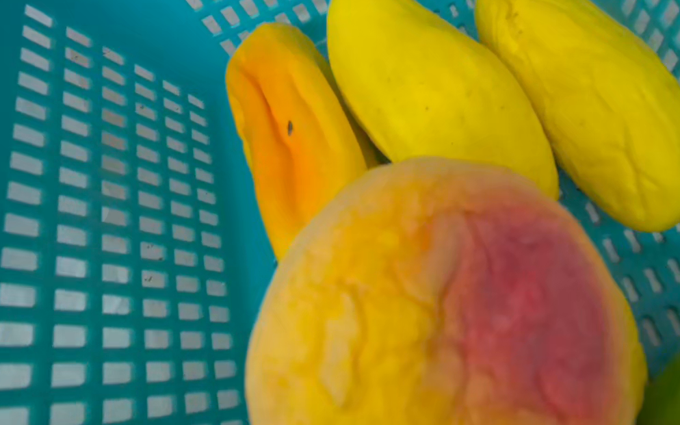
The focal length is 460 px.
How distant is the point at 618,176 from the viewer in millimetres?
133

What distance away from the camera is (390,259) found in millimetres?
68

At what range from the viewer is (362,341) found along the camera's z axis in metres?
0.065

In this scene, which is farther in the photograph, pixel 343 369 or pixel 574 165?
pixel 574 165

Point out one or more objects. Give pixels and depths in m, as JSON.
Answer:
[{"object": "red blush", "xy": [538, 317], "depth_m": 0.063}, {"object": "orange long fruit", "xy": [289, 138], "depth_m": 0.179}]

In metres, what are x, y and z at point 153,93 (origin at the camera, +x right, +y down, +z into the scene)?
(-0.079, -0.050, 0.224)

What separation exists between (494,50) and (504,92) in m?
0.026

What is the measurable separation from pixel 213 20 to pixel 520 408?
230 mm

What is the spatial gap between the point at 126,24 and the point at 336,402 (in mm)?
210

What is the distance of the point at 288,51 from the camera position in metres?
0.192

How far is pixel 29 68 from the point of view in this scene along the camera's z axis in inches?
7.18

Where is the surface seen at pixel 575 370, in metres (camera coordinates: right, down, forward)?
(0.033, 0.021, 0.061)

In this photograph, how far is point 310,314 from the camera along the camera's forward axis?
0.228 feet

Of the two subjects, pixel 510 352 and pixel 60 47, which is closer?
pixel 510 352

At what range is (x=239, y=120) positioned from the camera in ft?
0.651

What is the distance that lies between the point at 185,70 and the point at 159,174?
62 millimetres

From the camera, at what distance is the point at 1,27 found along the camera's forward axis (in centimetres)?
18.2

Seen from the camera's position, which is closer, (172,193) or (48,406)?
(48,406)
